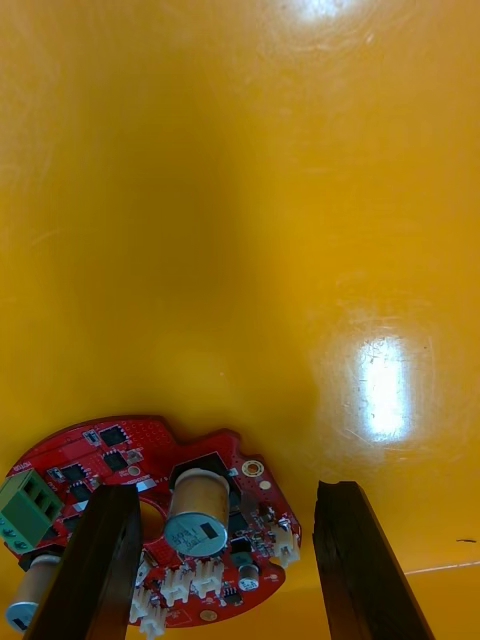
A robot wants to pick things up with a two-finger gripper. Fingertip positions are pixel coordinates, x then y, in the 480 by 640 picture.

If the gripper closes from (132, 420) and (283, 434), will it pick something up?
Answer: No

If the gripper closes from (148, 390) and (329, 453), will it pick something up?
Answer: No

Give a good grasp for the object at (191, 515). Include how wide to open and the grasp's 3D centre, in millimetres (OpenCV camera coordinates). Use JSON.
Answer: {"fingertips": [[130, 485], [268, 502]], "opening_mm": 38, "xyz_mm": [-8, 50, 107]}

